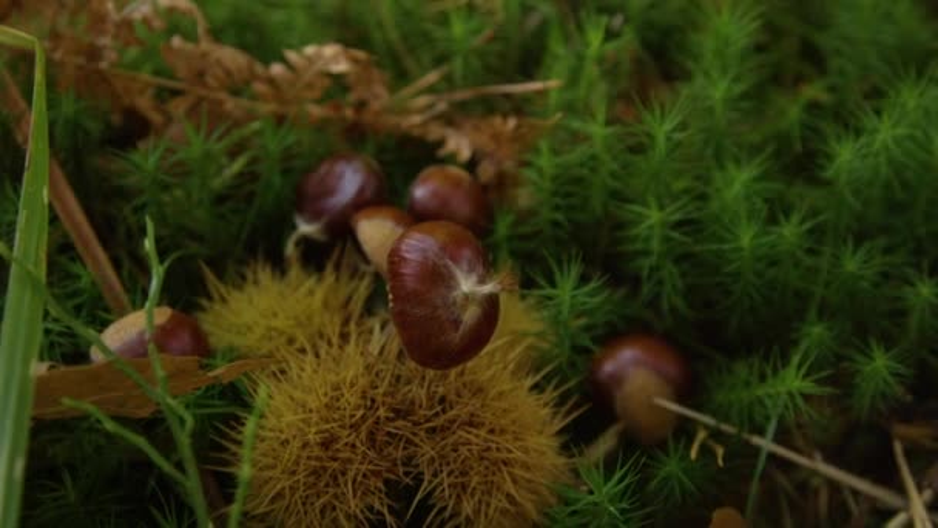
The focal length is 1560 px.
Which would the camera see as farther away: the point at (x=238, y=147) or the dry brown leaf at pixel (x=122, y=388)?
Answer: the point at (x=238, y=147)
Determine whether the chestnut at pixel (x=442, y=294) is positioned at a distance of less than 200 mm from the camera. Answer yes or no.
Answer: no
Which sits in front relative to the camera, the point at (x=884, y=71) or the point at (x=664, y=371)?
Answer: the point at (x=664, y=371)
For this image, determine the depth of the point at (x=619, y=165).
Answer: 388 mm
